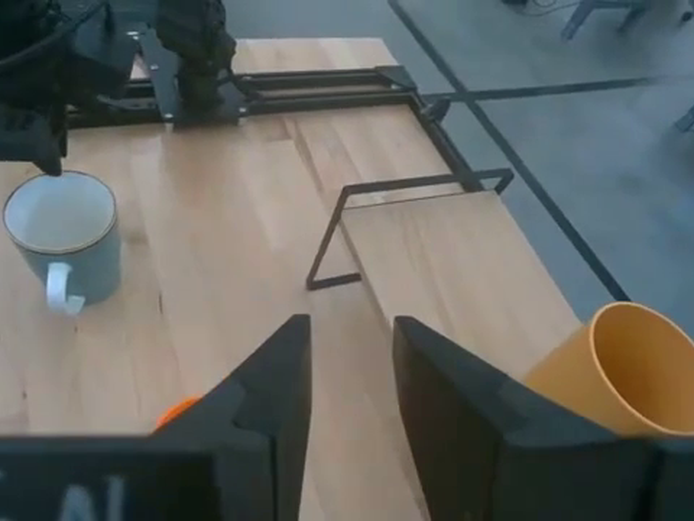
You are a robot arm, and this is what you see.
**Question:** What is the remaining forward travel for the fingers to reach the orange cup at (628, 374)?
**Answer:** roughly 7.2 inches

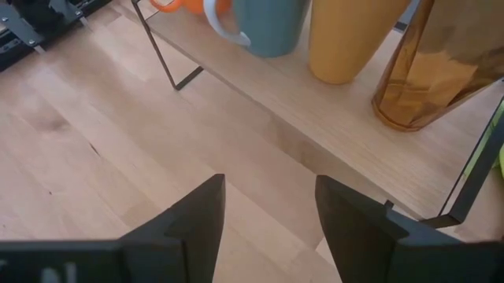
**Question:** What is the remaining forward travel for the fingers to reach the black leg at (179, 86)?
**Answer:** roughly 14.9 inches

